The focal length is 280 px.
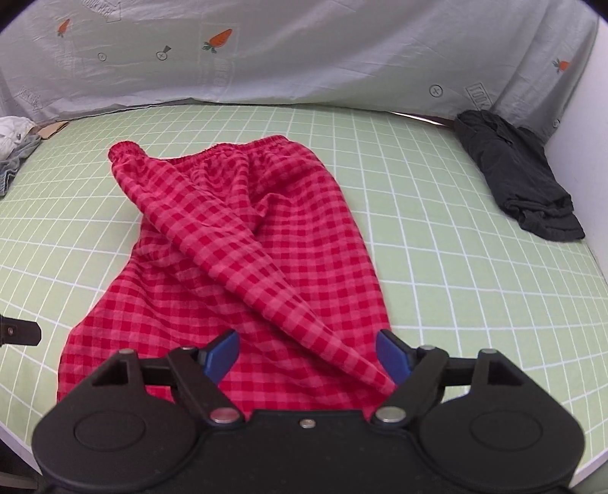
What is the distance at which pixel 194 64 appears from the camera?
426 mm

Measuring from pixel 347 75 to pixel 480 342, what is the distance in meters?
0.475

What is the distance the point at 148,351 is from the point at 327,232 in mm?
185

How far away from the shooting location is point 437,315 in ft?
0.765

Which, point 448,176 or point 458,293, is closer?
point 458,293

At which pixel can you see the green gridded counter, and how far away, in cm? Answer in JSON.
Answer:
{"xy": [456, 266], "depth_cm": 27.2}

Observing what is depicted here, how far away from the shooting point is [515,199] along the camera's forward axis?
1.081 ft

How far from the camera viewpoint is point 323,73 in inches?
17.15

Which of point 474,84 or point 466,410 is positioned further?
point 474,84

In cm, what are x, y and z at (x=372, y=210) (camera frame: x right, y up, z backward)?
(7.0, 6.1, -31.3)

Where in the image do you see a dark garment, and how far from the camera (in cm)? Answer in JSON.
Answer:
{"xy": [521, 179], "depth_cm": 35.5}

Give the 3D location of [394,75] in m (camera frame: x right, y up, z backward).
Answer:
(0.153, 0.345, -0.418)

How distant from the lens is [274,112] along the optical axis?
0.471m

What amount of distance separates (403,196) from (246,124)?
28.9 centimetres

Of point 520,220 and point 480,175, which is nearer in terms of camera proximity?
point 520,220

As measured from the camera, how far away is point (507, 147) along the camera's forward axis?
37.8cm

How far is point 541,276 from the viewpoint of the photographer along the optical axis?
27.6 cm

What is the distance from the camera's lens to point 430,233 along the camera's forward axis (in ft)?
0.985

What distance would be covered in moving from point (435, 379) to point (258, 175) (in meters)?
0.276
